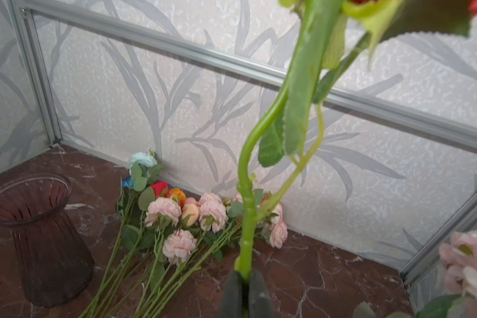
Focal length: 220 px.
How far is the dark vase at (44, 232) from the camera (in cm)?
37.1
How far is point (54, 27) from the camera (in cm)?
60.0
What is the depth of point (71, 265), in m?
0.38
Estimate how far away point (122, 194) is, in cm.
52.3
